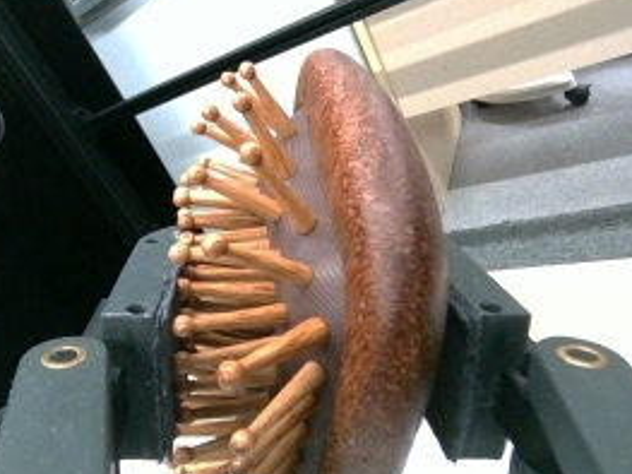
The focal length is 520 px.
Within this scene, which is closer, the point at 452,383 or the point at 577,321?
the point at 452,383

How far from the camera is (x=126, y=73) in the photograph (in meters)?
1.469

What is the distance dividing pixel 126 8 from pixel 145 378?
1505mm

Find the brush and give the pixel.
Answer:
(349,282)

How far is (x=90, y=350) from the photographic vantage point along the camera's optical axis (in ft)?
0.219

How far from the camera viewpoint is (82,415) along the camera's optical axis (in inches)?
2.18

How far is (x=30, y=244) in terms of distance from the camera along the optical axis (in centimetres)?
130.1

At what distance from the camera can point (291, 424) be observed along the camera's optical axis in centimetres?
7.6

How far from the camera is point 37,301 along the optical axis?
4.317 ft

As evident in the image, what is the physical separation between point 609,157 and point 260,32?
93.9cm

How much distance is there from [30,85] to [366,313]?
4.602 ft

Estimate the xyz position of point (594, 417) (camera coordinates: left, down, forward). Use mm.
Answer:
(-31, 20, 63)

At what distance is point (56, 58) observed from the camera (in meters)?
1.232

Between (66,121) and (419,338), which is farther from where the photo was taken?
(66,121)

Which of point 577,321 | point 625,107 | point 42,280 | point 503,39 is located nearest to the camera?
point 577,321

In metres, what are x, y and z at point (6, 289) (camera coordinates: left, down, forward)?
(0.800, 0.137, 1.251)

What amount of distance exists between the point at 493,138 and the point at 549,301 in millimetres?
1483

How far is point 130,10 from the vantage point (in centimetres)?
134.4
